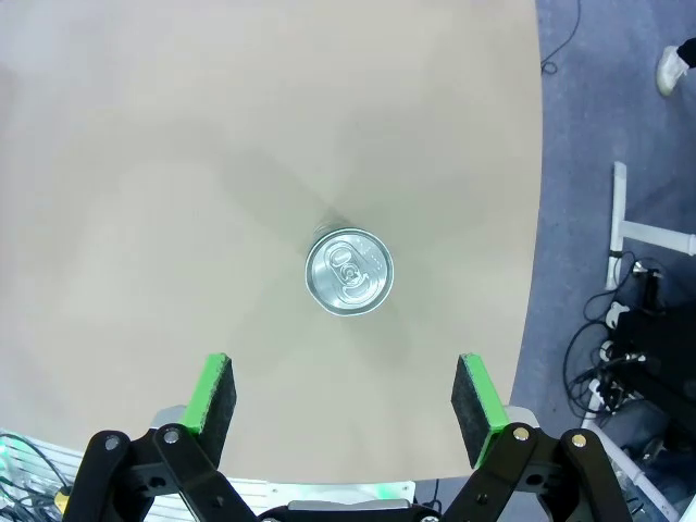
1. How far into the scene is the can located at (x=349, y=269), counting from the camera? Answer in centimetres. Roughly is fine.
23
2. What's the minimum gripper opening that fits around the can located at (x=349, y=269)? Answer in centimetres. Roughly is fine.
5
